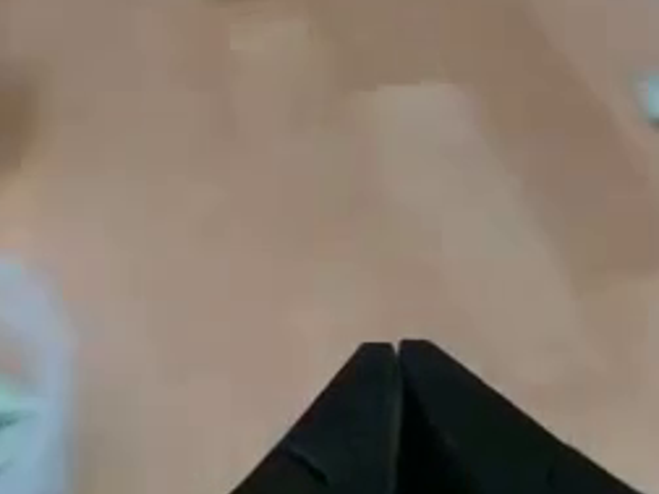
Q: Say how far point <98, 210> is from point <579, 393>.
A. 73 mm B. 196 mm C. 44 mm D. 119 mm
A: B. 196 mm
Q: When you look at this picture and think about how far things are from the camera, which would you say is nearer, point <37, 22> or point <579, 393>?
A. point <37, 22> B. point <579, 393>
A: B. point <579, 393>
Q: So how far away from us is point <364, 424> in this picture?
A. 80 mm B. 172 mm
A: A. 80 mm
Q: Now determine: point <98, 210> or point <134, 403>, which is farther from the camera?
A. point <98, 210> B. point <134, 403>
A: A. point <98, 210>
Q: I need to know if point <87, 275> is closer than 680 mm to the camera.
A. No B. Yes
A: B. Yes
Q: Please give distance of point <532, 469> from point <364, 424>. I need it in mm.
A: 17 mm
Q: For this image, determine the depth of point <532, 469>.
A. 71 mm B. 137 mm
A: A. 71 mm
